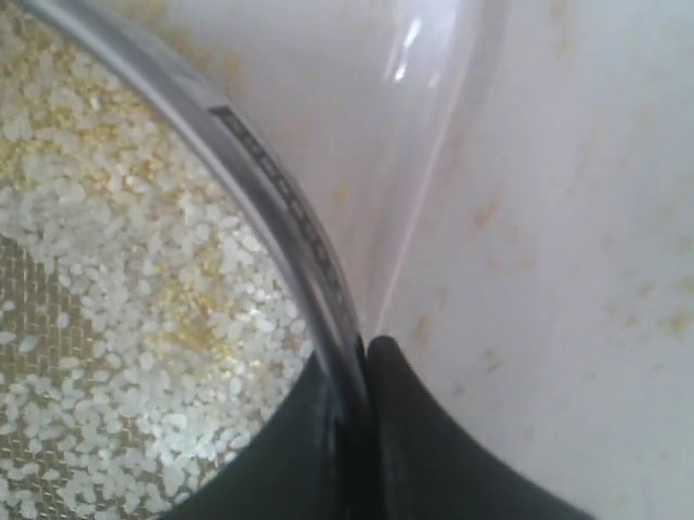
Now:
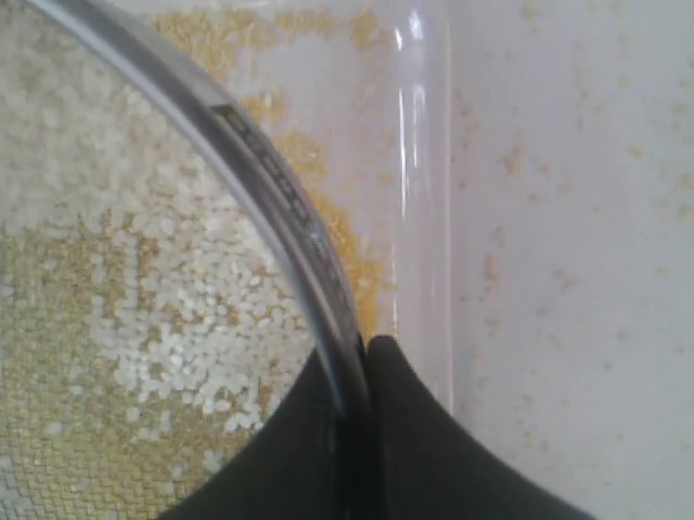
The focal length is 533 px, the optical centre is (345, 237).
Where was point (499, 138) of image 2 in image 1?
[471, 193]
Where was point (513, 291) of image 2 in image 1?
[443, 356]
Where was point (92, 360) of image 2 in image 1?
out of view
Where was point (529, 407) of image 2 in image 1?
hidden
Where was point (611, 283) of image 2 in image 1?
[543, 369]
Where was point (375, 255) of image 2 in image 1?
hidden
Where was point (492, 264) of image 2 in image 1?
[429, 324]
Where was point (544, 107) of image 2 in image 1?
[526, 173]
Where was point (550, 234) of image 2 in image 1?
[496, 306]
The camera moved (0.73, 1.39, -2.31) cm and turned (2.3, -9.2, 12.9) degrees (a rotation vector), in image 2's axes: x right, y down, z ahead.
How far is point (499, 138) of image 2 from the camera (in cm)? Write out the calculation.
Same point in image 1: (471, 193)
Lens distortion: small
Corrected for the turn = (471, 193) rotated by (-2.3, 9.2, -12.9) degrees = (553, 174)
Disparity in x = 553 - 499 = 54 px
Pixels from centre = 553 - 345 = 208 px
Depth = (focal length * move right - pixels from centre * move ahead) / disparity = (533 * 0.73 - 208 * (-2.31)) / 54 = (389.09 - (-480.48)) / 54 = 869.57 / 54 = 16.1 cm
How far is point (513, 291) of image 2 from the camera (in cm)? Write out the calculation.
Same point in image 1: (443, 356)
Lens distortion: small
Corrected for the turn = (443, 356) rotated by (-2.3, 9.2, -12.9) degrees = (564, 348)
Disparity in y = 348 - 291 = 57 px
Pixels from centre = 348 - 237 = 111 px
Depth = (focal length * move down - pixels from centre * move ahead) / disparity = (533 * 1.39 - 111 * (-2.31)) / 57 = (740.87 - (-256.41)) / 57 = 997.28 / 57 = 17.5 cm
